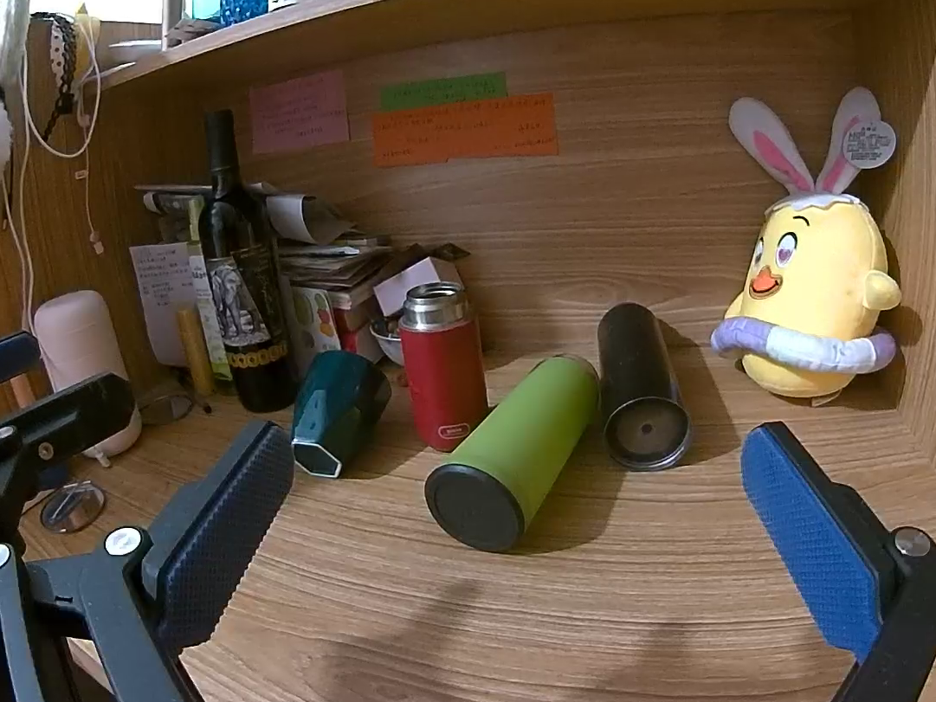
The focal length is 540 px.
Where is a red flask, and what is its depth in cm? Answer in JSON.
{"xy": [440, 343], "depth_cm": 38.6}
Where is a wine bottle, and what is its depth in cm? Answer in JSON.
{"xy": [233, 229], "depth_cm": 44.5}
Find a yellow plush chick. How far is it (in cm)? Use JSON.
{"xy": [816, 276], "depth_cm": 37.2}
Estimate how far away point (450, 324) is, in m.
0.388
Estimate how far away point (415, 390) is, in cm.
40.6
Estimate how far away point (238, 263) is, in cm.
44.6
